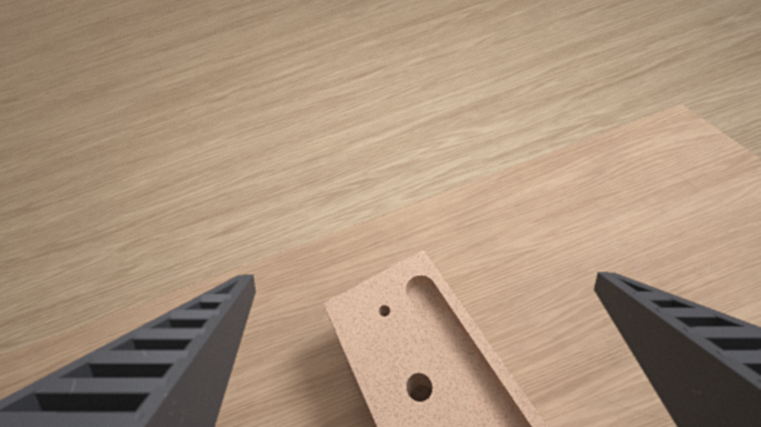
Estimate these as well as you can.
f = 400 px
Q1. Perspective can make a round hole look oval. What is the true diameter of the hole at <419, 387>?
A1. about 17 millimetres

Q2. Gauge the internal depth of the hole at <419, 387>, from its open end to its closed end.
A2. about 32 millimetres

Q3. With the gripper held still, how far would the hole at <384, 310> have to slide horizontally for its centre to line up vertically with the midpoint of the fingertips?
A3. about 72 millimetres

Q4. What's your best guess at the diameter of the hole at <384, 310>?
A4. about 9 millimetres

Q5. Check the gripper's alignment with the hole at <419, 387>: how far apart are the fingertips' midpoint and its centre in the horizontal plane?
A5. about 19 millimetres

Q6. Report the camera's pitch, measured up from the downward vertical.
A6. about 36°

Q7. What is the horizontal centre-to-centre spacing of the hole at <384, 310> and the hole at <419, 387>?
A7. about 54 millimetres

